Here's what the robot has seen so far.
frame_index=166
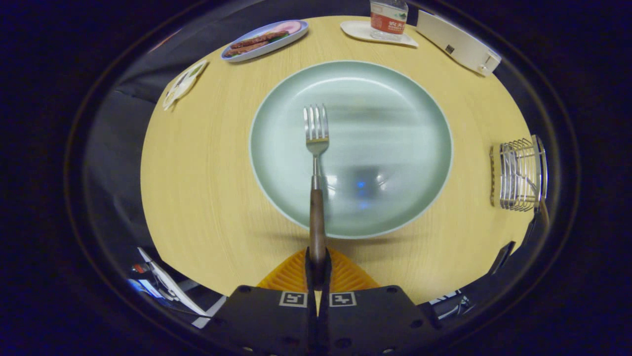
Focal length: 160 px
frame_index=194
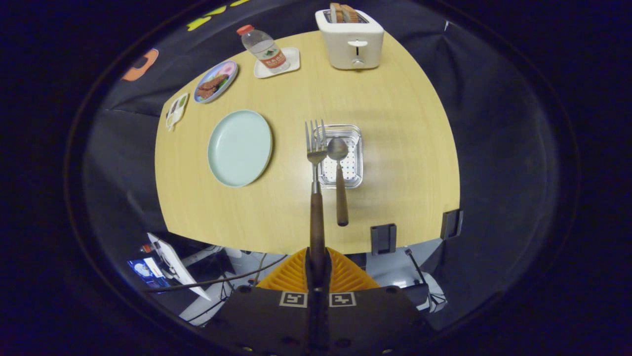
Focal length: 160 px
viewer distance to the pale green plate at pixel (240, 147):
35 cm.
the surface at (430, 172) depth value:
29 cm.
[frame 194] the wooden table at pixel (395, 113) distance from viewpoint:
29 cm.
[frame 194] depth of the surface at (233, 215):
36 cm.
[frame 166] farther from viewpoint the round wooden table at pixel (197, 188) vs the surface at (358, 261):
The round wooden table at pixel (197, 188).
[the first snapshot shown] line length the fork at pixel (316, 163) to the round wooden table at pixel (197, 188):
19 cm.
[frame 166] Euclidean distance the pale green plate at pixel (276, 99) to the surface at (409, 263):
27 cm.
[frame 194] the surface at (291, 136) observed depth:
33 cm.
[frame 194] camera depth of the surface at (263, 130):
33 cm.
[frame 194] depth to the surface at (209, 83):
33 cm.
